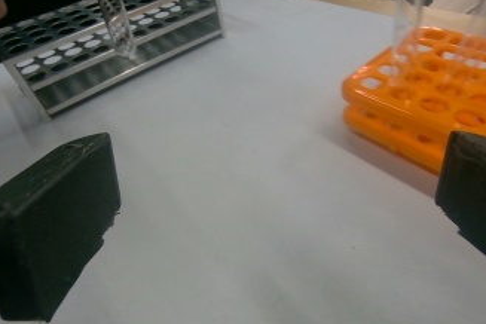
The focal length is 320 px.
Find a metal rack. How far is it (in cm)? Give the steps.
Pixel: (63, 61)
Edges: (14, 77), (219, 6)
Size in pixels = √((219 - 14)² + (77 - 6)²) = 217 px
Physical size ≈ 24.1 cm
Distance = focal length × physical size / size in pixels = 320 × 24.1 / 217 = 35.5 cm
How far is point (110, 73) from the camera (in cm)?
36.7
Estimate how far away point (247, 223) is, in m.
0.220
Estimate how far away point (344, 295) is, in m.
0.178
